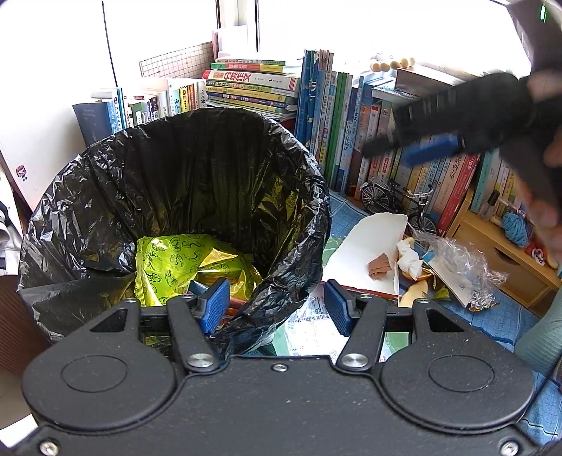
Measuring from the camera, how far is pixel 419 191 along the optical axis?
441 mm

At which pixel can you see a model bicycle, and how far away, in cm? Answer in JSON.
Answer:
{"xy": [397, 203], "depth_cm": 45.0}

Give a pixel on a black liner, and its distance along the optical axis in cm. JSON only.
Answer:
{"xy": [183, 165], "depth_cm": 31.5}

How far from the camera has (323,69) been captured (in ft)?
1.294

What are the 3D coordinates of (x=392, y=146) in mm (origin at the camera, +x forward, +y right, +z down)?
(162, 76, -51)

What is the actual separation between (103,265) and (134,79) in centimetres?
55.1

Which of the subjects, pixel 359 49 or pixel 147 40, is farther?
pixel 147 40

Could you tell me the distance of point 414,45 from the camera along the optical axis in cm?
47.4

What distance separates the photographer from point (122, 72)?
0.520 m

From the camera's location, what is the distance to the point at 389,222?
0.434 metres

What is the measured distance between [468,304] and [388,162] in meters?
0.295

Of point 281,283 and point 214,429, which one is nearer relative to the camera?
point 214,429

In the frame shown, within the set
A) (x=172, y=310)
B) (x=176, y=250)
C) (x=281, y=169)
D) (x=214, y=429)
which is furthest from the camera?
(x=176, y=250)

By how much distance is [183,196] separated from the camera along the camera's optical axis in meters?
0.336

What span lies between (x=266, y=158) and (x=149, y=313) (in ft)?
0.653

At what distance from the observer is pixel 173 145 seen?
0.995ft

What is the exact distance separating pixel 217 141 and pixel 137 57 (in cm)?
52.4

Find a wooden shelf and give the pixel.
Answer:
[509,267]

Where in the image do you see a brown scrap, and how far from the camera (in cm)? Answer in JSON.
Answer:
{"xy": [379, 268], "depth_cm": 39.3}

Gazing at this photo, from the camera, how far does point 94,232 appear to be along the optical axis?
10.70 inches

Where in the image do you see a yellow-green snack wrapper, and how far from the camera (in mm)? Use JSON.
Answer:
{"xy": [183, 260], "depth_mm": 305}

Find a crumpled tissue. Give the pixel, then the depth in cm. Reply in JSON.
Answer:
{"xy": [409, 260], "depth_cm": 37.6}

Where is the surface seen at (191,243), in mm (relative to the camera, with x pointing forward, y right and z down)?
(330, -114, 30)
